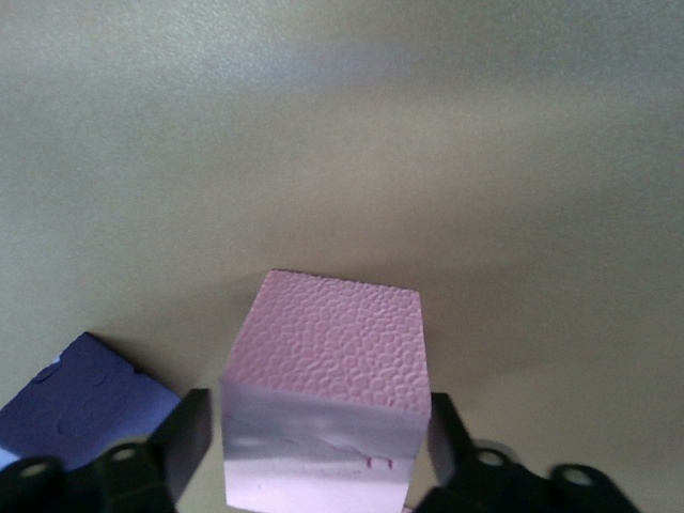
Tell me the distance from the viewpoint to the spot at column 317, row 224.
[A] 9.1 cm
[B] 3.1 cm
[C] 5.3 cm
[D] 15.5 cm
-> D
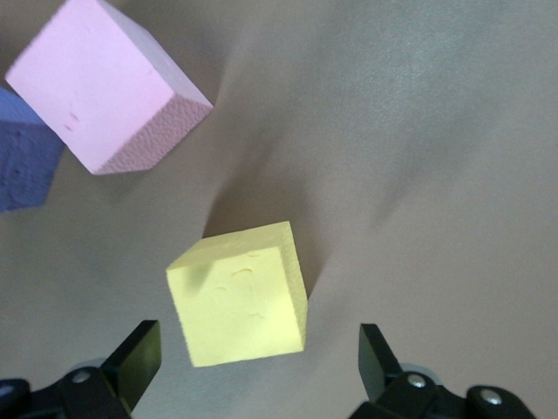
Tell me the distance from the viewpoint to the spot at column 488, row 182.
[A] 21.0 cm
[B] 10.4 cm
[C] 2.5 cm
[D] 5.1 cm
-> A
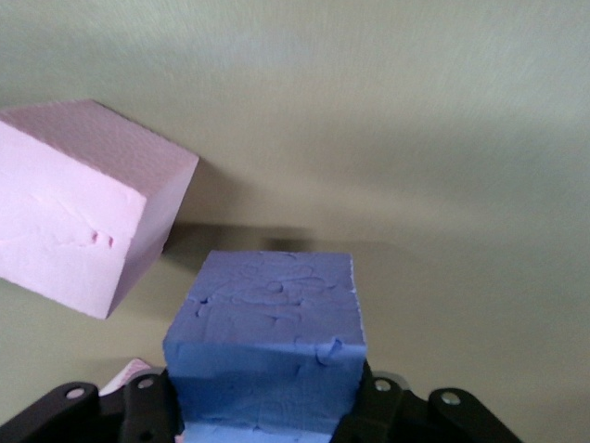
Tell me the distance from the viewpoint to the spot at column 570, row 56.
[A] 28.3 cm
[B] 15.2 cm
-> B
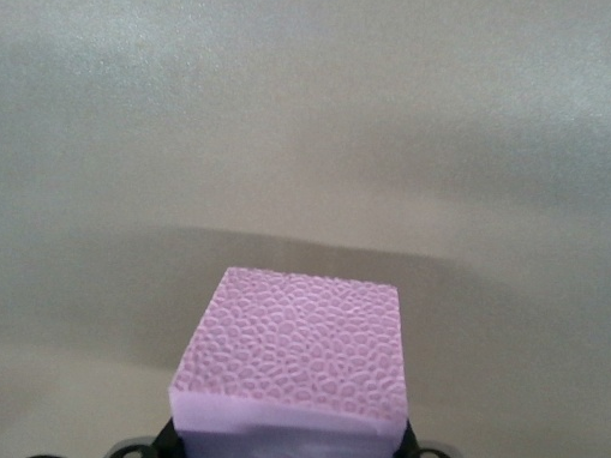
Tell me the distance from the viewpoint to the spot at column 118, row 20.
[A] 42.9 cm
[B] 9.6 cm
[C] 20.3 cm
-> C
